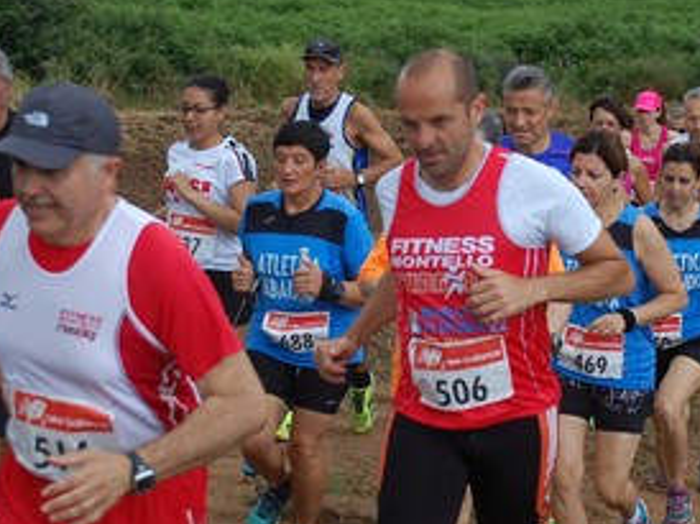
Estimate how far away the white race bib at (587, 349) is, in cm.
692.2
